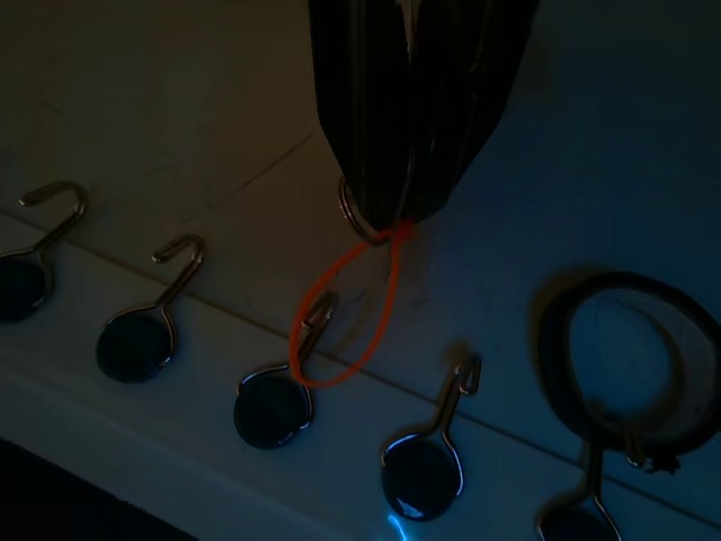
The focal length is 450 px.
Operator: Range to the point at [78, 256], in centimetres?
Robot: Roughly 13.7 cm.
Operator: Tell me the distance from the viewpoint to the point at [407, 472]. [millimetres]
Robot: Roughly 113 mm.
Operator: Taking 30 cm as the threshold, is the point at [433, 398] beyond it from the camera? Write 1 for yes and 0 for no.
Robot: 0
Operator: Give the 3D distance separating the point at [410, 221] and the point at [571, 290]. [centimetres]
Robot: Roughly 6.2 cm.
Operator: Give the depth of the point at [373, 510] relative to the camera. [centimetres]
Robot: Roughly 11.4 cm.
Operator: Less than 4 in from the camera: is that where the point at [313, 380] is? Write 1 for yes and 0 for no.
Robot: 0
